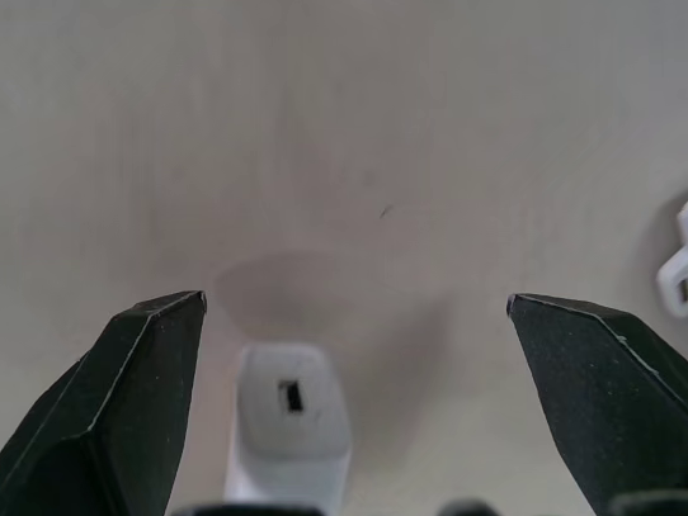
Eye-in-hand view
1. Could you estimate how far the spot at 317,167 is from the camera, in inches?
4.2 inches, roughly.
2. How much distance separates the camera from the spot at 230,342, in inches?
Depth: 4.5 inches.
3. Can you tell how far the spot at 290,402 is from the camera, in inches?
Estimated at 4.4 inches.
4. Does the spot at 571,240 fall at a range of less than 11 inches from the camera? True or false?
True.
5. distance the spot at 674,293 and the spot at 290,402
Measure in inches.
~4.5 inches
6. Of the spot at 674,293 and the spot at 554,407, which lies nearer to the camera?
The spot at 554,407, I think.
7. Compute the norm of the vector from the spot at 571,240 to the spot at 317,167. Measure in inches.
About 2.8 inches apart.
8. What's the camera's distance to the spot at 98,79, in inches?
Its depth is about 3.5 inches.
